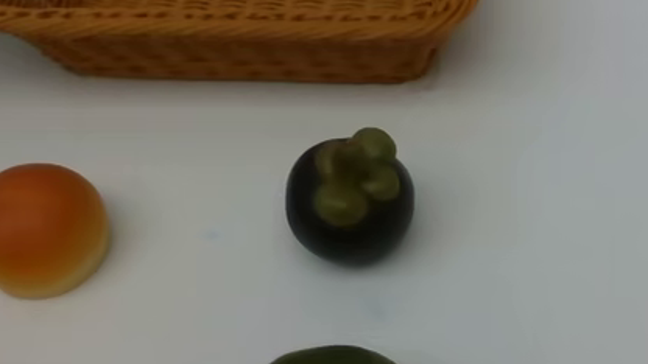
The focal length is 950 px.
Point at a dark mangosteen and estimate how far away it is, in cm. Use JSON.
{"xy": [349, 196], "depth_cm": 43.5}
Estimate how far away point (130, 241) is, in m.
0.493
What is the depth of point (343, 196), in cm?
43.4
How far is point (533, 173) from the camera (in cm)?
50.4
